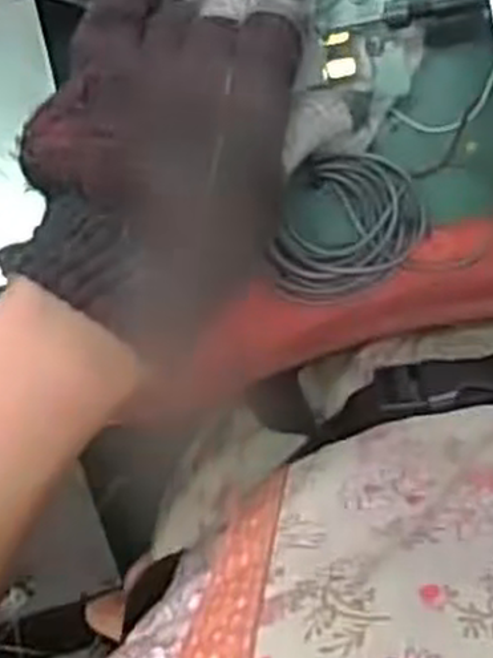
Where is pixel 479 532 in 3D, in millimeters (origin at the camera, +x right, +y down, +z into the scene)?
(62, 54, 265)

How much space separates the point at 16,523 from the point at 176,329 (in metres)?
0.083

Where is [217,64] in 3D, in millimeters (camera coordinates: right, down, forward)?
(-10, -92, 340)

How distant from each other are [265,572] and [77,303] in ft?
0.353

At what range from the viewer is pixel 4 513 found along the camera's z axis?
344mm

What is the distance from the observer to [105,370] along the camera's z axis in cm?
34.2

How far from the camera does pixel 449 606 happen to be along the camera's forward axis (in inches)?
9.72

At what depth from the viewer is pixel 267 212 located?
0.353 metres

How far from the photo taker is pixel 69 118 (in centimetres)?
33.7

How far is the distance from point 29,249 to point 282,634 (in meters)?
0.156

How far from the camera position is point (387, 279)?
0.462 meters

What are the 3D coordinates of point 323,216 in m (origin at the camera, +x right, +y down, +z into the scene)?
(0.036, -0.052, 0.453)

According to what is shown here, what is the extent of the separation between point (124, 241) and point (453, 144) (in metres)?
0.177

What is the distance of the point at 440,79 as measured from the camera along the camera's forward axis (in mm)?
437

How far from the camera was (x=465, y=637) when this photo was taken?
24.0cm

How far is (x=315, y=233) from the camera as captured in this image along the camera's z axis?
1.495 feet
